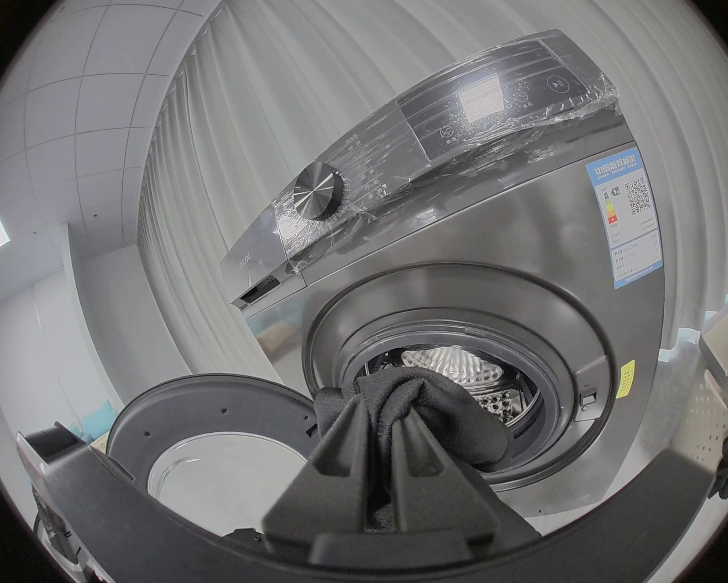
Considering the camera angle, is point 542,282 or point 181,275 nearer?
point 542,282

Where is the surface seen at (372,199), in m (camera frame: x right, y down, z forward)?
(0.007, -0.083, 0.179)

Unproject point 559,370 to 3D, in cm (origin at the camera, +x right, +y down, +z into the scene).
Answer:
(21.2, 8.9, 16.7)

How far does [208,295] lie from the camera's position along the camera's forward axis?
1.343 metres

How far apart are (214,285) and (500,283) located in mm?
1556

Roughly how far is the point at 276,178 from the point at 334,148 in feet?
2.422

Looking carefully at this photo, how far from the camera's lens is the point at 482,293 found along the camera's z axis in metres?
0.179

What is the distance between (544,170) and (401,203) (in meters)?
0.123

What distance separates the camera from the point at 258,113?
69.0 cm

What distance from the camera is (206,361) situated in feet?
6.223

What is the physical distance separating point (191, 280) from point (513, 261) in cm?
203.7

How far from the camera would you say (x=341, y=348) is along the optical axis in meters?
0.296

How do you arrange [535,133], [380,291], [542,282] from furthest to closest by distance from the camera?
[380,291] > [542,282] > [535,133]

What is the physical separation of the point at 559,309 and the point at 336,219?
9.19 inches

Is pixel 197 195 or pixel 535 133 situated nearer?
pixel 535 133

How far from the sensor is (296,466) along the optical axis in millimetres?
278

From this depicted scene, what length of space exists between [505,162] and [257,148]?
0.977 meters

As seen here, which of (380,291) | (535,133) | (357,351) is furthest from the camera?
(357,351)

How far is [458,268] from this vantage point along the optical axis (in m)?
0.179

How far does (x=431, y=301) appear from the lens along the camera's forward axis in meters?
0.208

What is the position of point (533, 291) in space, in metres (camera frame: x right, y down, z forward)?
(0.152, 0.001, 0.155)

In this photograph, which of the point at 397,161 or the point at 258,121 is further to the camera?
the point at 258,121

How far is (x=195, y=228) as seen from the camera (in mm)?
1160
